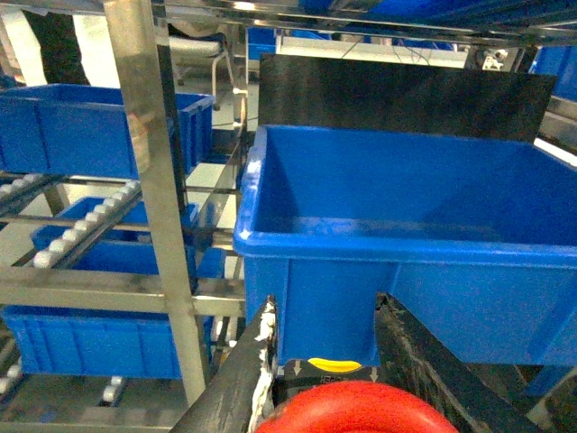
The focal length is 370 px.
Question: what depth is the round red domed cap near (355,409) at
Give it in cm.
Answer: 6.2 cm

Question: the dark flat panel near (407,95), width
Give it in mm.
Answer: 101 mm

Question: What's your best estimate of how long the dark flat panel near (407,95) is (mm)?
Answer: 465 mm

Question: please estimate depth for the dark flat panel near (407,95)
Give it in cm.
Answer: 57.0 cm

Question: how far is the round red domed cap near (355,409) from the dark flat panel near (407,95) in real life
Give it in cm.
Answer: 58.3 cm

